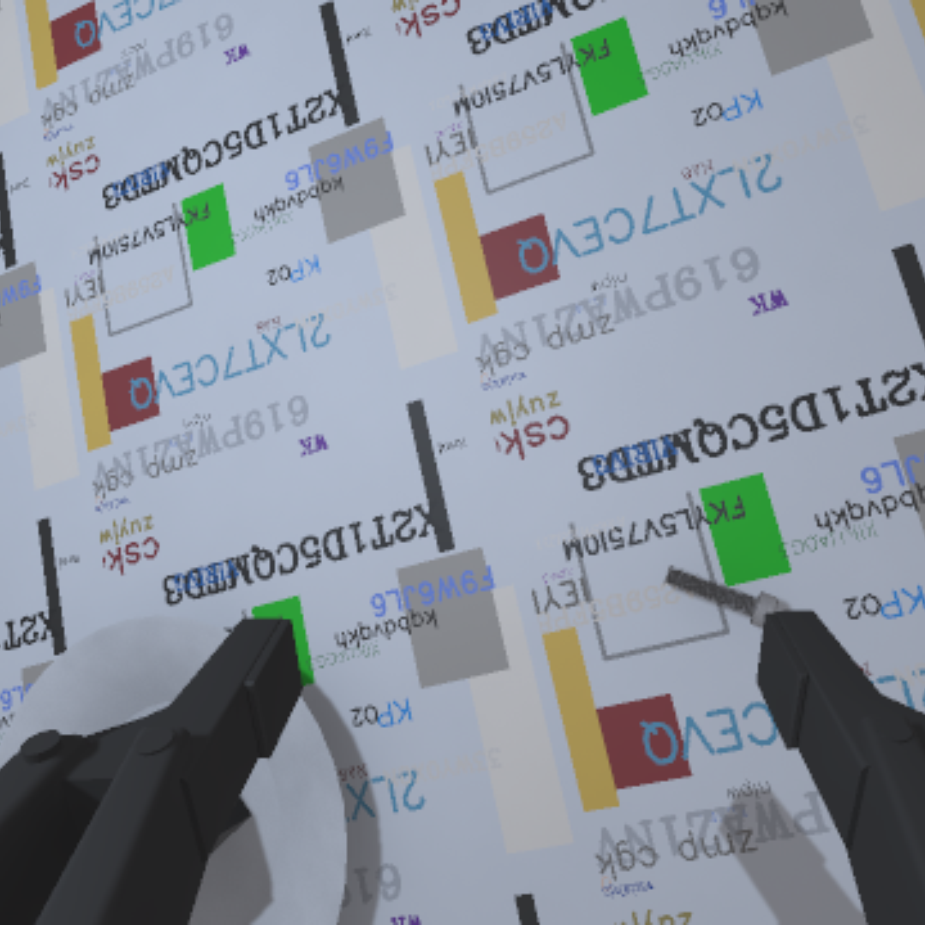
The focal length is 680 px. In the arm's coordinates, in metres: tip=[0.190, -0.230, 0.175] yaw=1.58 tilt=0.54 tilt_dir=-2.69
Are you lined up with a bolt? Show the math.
Bolt: pixel (725, 594)
Spot straight below the gripper: (626, 589)
Gap right in the image ≈ 0.037 m
Gap up in the image ≈ 0.000 m
Image right, in the arm's axes = (cos(yaw), sin(yaw)) = (cos(1.58), sin(1.58)) = (-0.009, 1.000)
Image up, in the arm's axes = (-sin(yaw), cos(yaw)) = (-1.000, -0.009)
Move = gap right · image right + gap up · image up = 0.037 · (-0.009, 1.000) + 0.000 · (-1.000, -0.009) = (0.000, 0.037) m
Target = tip + move = (0.190, -0.230) + (0.000, 0.037) = (0.190, -0.193) m
Distance to move = √(0.000² + 0.037²) = 0.037 m
Lined up (within 0.02 m)? 0.037 ≥ 0.02, so no
